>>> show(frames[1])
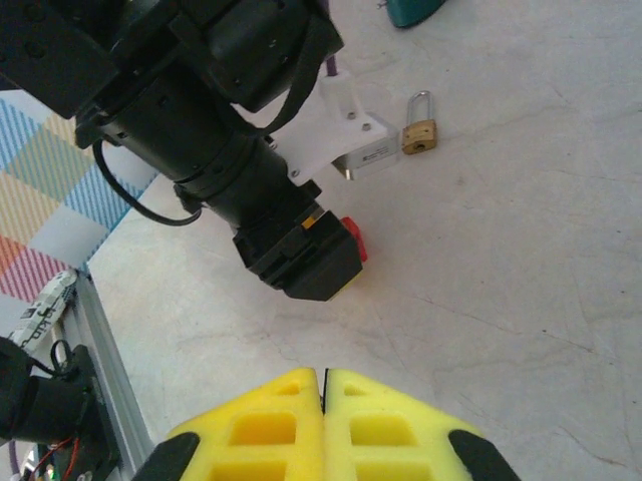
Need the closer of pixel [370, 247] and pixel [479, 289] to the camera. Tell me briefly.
Between pixel [479, 289] and pixel [370, 247], the nearer to the camera turns out to be pixel [479, 289].
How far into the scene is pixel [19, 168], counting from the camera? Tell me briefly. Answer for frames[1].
Seen from the camera, pixel [19, 168] lies at a depth of 58.2 cm.
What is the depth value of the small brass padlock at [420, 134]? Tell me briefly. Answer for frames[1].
The small brass padlock at [420, 134] appears at a camera distance of 34.9 cm.
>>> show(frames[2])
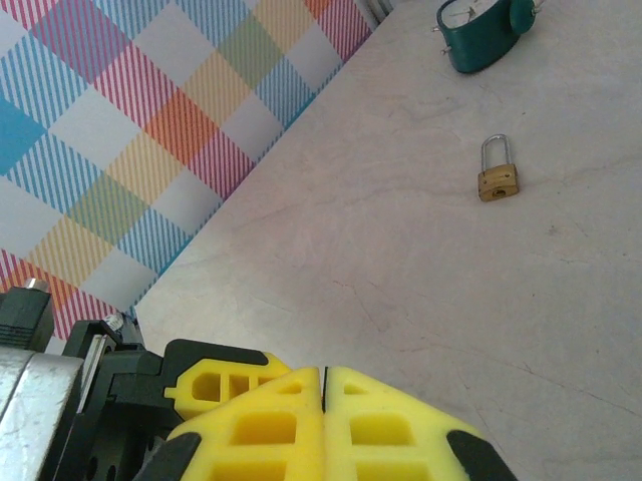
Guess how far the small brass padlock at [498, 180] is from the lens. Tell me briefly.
The camera is separated from the small brass padlock at [498, 180] by 32.1 cm.
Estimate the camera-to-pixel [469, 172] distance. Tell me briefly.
Pixel [469, 172] lies at roughly 36.2 cm from the camera.
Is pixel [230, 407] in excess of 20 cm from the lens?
no
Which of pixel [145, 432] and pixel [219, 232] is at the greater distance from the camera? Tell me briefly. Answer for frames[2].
For pixel [145, 432] versus pixel [219, 232], the deeper object is pixel [219, 232].
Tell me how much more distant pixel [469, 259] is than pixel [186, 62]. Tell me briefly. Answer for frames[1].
From the viewpoint, pixel [469, 259] is farther than pixel [186, 62] by approximately 9.8 cm.
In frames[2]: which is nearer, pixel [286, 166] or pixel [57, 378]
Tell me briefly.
Comparing how far pixel [286, 166] and pixel [57, 378] are from the camera, the nearer is pixel [57, 378].
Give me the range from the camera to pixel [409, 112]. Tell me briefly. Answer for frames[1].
Seen from the camera, pixel [409, 112] lies at a depth of 38.6 cm.
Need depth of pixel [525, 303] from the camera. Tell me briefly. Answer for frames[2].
In camera coordinates, pixel [525, 303] has a depth of 26.2 cm.
